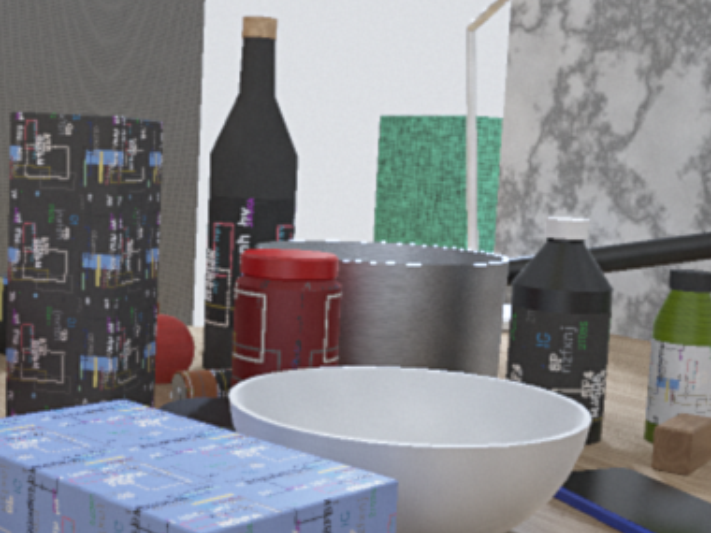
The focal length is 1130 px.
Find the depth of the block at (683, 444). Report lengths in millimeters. 706 millimetres
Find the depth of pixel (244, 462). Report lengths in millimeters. 454 millimetres
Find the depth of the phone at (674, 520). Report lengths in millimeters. 588 millimetres
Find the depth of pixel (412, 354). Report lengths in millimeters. 806 millimetres
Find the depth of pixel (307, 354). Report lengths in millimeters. 708 millimetres
